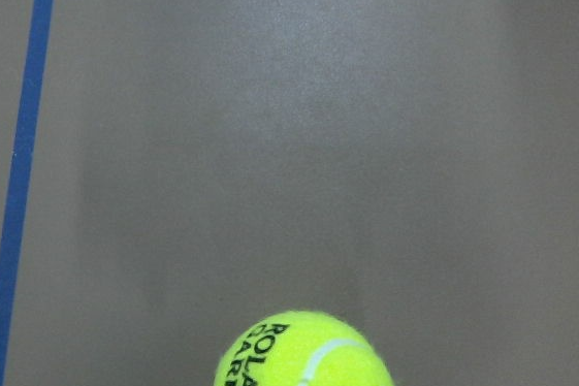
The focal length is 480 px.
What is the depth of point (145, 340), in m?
0.22
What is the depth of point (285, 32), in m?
0.24
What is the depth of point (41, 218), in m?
0.23
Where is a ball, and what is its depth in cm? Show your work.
Location: (300, 363)
Endpoints: (219, 364), (384, 364)
Apparent size = 384 - 219 = 165 px
Actual size ≈ 5.8 cm
Distance = focal length * actual size / apparent size = 480 * 5.8 / 165 = 16.9 cm
